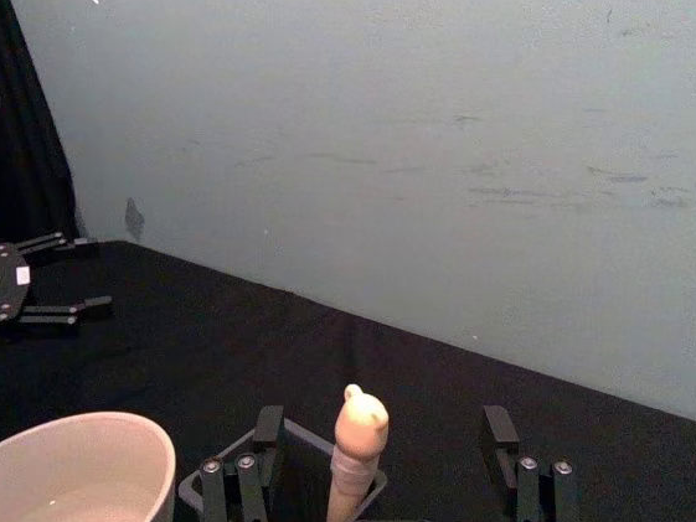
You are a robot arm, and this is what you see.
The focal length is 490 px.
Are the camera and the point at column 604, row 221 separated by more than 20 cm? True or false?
True
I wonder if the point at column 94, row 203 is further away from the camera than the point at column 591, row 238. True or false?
True
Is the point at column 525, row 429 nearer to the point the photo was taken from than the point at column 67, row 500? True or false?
False
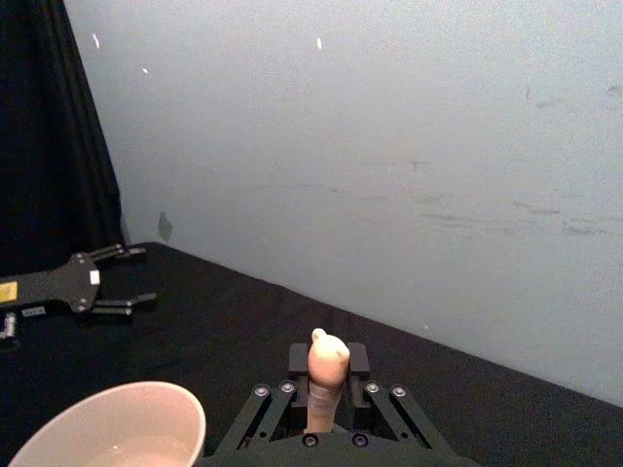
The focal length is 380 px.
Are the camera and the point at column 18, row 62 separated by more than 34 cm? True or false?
True
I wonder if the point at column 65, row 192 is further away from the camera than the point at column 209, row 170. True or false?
True
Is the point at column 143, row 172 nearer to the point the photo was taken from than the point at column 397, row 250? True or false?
False
